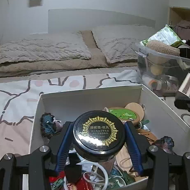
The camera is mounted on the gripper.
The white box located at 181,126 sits 23.3 cm from the camera.
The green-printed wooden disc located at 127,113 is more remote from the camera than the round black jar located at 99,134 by 23.4 cm.
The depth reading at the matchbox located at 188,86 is 16.0 cm.
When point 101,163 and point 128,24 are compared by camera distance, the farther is point 128,24.
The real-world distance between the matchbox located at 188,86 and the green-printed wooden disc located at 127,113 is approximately 19.7 cm.
